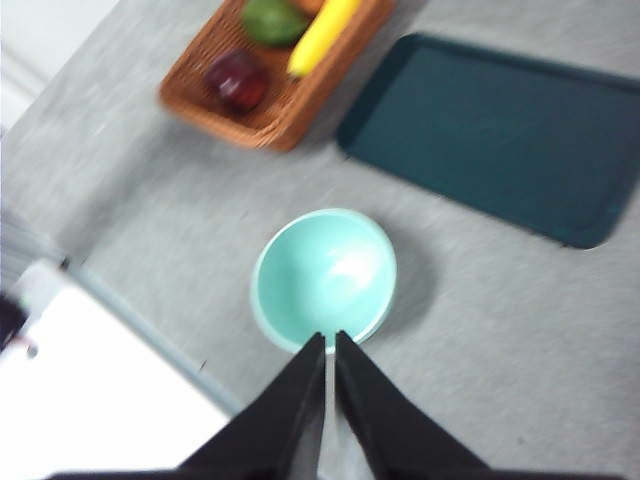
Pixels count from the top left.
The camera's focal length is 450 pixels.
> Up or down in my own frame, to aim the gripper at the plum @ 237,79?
Up.
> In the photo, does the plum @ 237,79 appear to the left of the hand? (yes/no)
Yes.
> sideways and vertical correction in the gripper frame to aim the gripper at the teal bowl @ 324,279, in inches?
0.1 in left; 4.4 in down.
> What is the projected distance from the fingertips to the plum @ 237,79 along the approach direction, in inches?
16.4 in.
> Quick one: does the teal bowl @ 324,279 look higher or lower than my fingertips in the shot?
Higher.
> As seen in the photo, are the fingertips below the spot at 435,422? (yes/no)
No.
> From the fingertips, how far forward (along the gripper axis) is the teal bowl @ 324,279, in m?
0.265 m.
